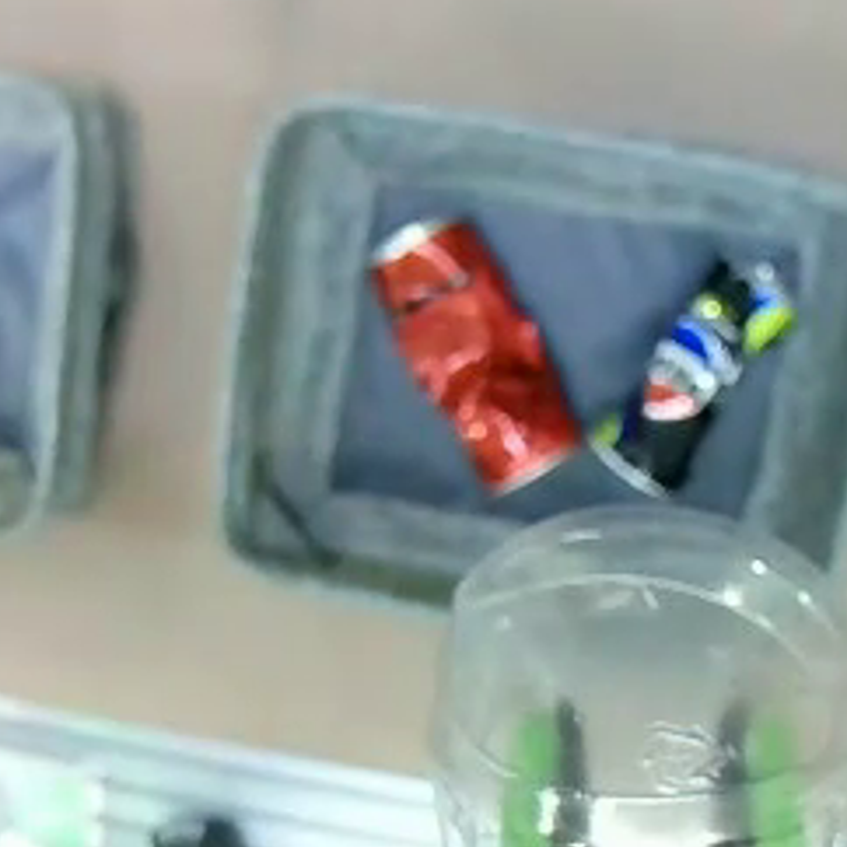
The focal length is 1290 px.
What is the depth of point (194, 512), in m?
0.65
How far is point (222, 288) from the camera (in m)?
0.63
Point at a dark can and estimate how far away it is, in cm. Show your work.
Position in the image: (743, 309)
Edges: (624, 477), (773, 270)
Apparent size = sqrt((773 - 624)**2 + (477 - 270)**2) = 255 px
Physical size ~ 11.5 cm
Distance from the camera = focal length * physical size / apparent size = 1290 * 11.5 / 255 = 58.2 cm
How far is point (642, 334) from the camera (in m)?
0.62
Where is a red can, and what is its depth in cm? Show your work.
Position in the image: (470, 344)
Edges: (399, 229), (547, 471)
Apparent size = sqrt((547 - 399)**2 + (471 - 229)**2) = 284 px
Physical size ~ 12.8 cm
Distance from the camera = focal length * physical size / apparent size = 1290 * 12.8 / 284 = 58.1 cm
